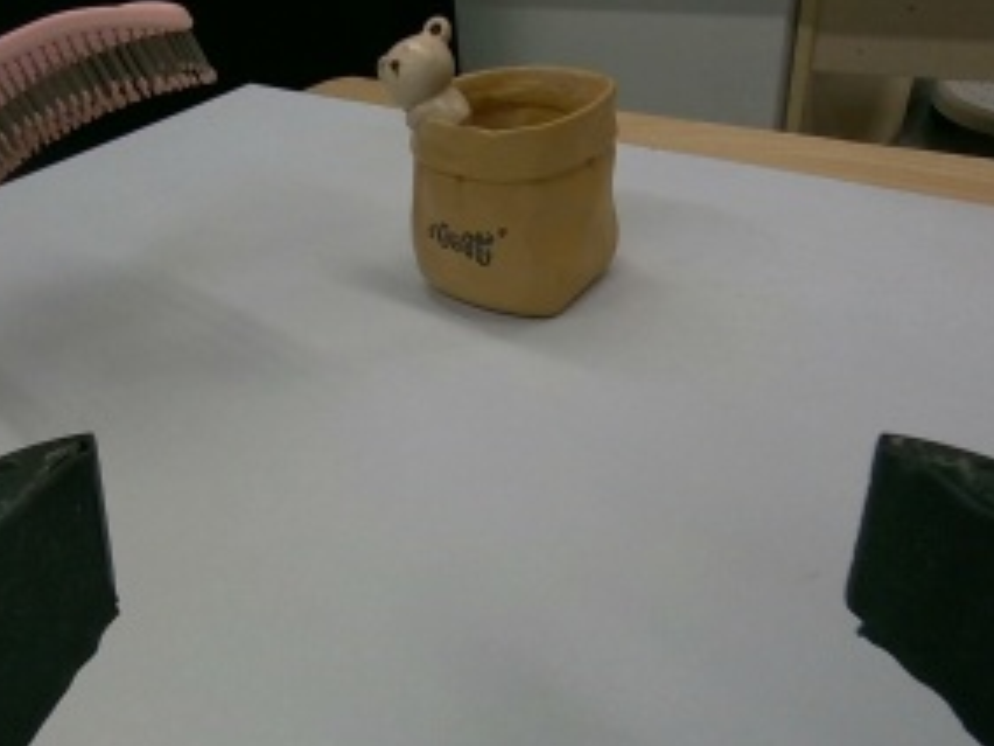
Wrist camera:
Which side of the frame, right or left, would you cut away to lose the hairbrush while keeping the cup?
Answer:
Left
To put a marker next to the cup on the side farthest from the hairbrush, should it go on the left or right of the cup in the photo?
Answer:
Right
